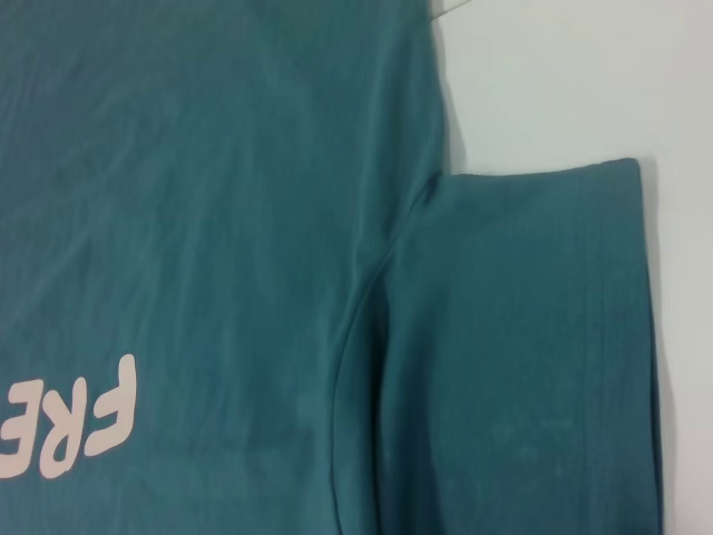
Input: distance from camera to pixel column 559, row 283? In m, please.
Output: 0.241
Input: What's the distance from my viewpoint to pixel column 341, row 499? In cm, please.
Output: 24.9
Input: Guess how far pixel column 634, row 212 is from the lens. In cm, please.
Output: 23.8
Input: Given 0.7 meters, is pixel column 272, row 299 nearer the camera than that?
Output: Yes.
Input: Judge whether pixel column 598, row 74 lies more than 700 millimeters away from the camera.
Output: No.
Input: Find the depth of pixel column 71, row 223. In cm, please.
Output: 43.1
